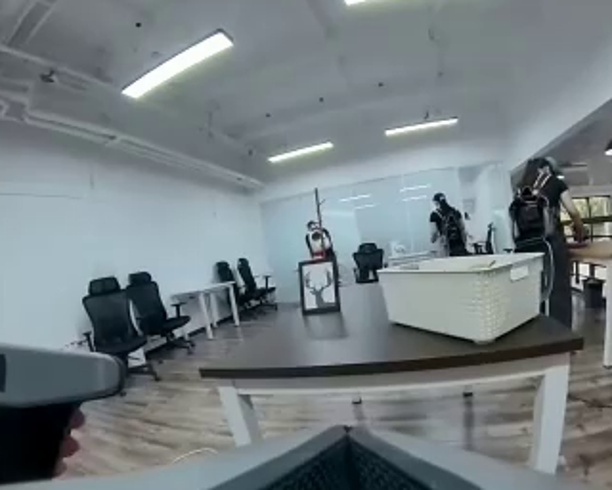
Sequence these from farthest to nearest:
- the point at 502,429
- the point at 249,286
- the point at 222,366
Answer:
the point at 249,286 > the point at 502,429 > the point at 222,366

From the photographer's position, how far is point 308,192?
6183 mm

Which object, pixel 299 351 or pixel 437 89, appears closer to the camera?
pixel 299 351

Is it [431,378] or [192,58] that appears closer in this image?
[431,378]

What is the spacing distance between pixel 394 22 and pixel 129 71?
128.01 inches

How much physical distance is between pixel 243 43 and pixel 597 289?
518.9 cm

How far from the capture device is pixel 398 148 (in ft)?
17.91

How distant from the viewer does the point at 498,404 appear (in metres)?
1.23

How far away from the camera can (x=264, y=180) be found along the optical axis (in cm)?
663.0

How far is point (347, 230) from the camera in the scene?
5.74 meters

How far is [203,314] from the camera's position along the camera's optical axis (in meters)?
4.37

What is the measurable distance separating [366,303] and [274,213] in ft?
18.34

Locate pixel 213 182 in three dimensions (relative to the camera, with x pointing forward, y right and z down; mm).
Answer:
(5742, -1830, -1237)

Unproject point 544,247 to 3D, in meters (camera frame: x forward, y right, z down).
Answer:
(1.671, 1.694, -0.032)

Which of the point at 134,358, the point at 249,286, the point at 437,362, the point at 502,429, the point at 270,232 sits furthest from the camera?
the point at 270,232

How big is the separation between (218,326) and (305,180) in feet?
11.16

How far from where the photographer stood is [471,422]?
1169 mm

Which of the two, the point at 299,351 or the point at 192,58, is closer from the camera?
the point at 299,351

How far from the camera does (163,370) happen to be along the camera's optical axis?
2979 millimetres

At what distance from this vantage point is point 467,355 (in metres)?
0.43

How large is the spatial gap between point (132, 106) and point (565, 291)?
5457 mm

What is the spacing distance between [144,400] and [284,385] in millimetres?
2387

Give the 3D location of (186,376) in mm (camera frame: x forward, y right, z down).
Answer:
(2716, -1256, 1293)
